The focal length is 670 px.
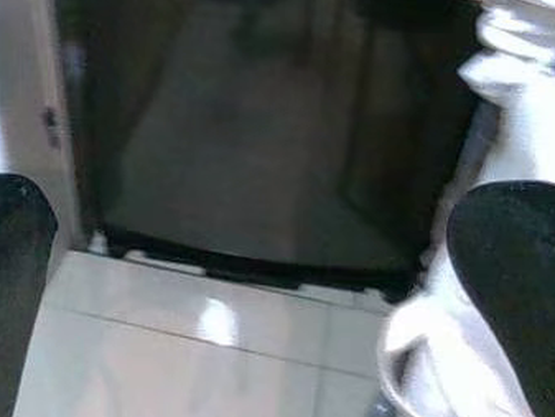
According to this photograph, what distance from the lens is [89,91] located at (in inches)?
36.92

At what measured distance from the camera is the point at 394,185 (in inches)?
37.06

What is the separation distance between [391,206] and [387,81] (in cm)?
19.2

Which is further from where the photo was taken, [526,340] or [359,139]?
[359,139]

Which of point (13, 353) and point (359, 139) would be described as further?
point (359, 139)

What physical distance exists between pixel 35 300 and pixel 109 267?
1.001 metres

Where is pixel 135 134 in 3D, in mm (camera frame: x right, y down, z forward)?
(-211, -110, 968)

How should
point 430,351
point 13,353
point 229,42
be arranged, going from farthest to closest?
point 229,42
point 430,351
point 13,353

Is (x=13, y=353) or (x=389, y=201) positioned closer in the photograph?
(x=13, y=353)

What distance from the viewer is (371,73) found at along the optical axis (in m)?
0.854

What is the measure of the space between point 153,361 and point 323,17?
0.529m

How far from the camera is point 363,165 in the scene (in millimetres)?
930

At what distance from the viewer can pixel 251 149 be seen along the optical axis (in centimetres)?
94.7

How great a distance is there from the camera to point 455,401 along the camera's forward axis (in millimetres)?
356

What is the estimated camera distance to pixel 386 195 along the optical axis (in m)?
0.954

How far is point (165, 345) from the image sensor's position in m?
0.974

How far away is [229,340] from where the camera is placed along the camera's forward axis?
98.6 cm

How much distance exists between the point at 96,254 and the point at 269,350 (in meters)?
0.331

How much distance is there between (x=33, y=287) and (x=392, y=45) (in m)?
0.789

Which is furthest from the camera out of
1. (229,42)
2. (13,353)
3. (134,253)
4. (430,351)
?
(134,253)

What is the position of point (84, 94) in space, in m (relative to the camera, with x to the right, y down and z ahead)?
(-0.282, -0.166, 0.944)

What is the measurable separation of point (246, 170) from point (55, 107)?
28.6cm

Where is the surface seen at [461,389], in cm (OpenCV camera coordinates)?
(9.2, 9.1, 35.4)
